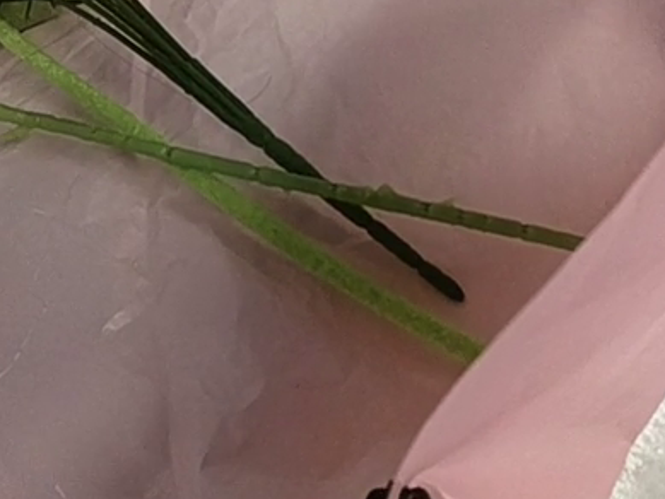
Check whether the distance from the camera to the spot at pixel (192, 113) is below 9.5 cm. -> no
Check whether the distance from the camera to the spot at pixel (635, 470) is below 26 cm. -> yes
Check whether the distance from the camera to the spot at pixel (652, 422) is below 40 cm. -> yes
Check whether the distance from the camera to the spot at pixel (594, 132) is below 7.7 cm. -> no
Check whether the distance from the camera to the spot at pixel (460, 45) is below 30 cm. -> yes
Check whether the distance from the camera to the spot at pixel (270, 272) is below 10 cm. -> no
